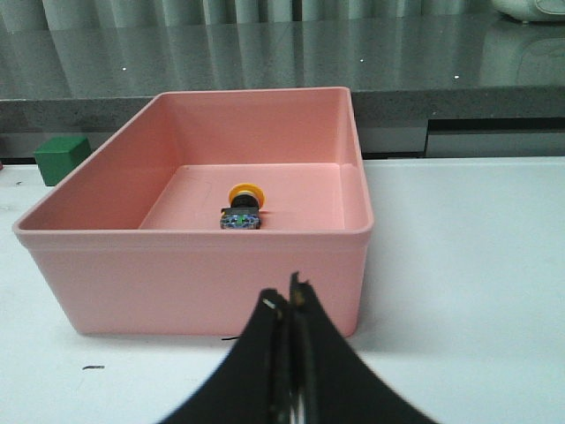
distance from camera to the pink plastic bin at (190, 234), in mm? Roughly 277 mm.
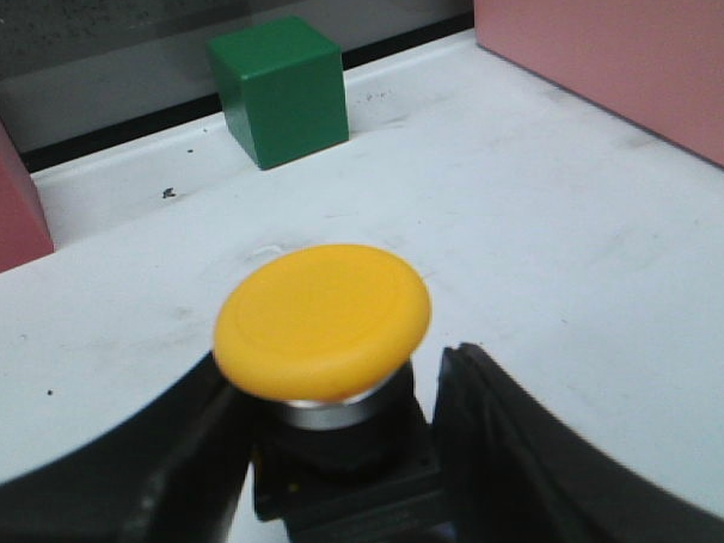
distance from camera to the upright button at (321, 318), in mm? Roughly 99 mm.
